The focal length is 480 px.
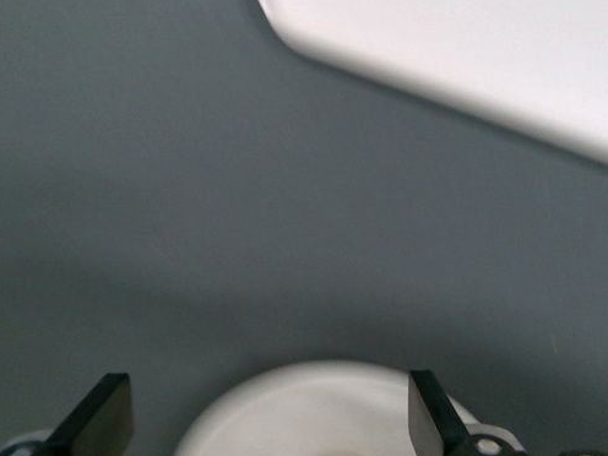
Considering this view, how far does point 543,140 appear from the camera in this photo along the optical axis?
252mm

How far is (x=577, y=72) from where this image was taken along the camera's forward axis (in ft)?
0.795

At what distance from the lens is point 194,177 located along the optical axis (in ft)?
0.868

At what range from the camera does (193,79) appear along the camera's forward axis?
0.839 ft

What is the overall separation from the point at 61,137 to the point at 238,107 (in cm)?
10.2

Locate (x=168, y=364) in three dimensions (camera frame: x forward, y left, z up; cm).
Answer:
(28.3, 8.1, -8.2)

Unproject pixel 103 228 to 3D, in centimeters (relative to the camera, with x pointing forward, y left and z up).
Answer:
(27.2, 11.5, 0.0)

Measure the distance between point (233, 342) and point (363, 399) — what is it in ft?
0.270

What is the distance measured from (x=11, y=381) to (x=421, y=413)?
26.7 centimetres

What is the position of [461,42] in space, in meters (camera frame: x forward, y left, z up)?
(0.243, -0.081, 0.096)

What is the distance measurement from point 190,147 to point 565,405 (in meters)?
0.261

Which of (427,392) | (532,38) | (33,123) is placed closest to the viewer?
(427,392)

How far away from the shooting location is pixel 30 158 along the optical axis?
0.876 ft

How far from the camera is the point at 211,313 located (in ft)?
0.908

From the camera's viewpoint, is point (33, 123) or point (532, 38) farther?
point (33, 123)

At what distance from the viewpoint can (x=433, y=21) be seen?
0.241m

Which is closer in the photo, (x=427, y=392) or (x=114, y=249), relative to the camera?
(x=427, y=392)

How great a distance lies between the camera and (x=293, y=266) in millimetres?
270

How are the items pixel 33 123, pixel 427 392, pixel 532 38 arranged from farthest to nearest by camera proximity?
1. pixel 33 123
2. pixel 532 38
3. pixel 427 392

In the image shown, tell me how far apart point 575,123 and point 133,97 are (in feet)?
0.777

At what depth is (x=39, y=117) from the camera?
26.3 cm

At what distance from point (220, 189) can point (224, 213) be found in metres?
0.014

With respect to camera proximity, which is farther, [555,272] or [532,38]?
[555,272]
